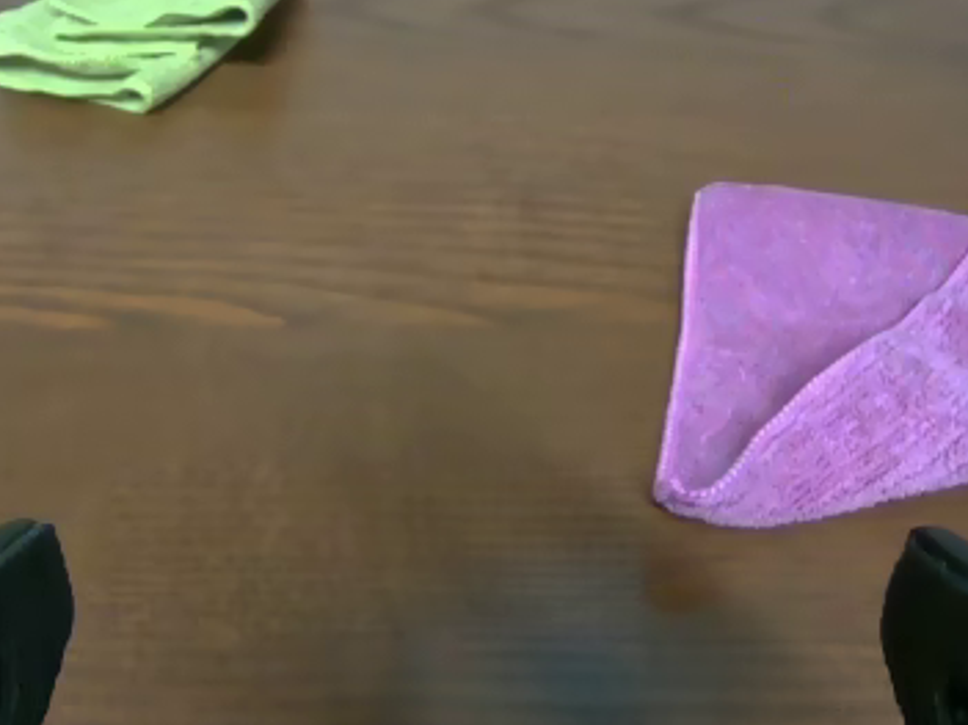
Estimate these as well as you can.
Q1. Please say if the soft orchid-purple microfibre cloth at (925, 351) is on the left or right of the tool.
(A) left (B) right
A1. B

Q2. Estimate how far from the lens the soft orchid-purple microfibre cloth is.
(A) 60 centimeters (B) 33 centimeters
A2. B

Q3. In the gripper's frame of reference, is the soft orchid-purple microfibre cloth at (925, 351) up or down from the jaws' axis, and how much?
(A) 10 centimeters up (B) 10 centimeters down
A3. B

